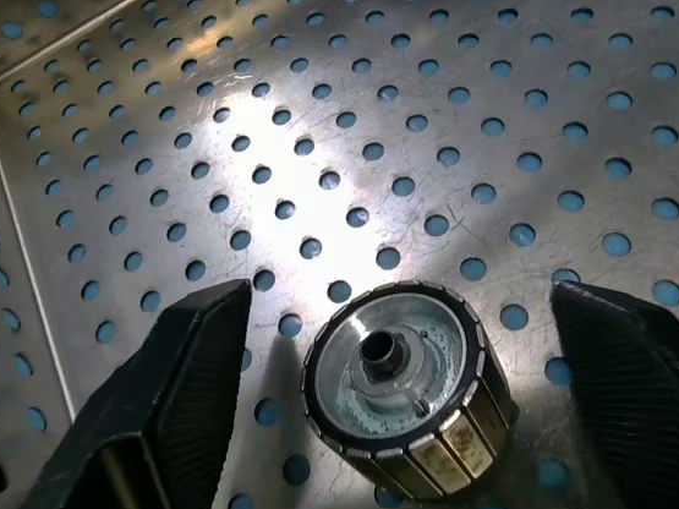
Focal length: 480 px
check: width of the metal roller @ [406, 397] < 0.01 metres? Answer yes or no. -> no
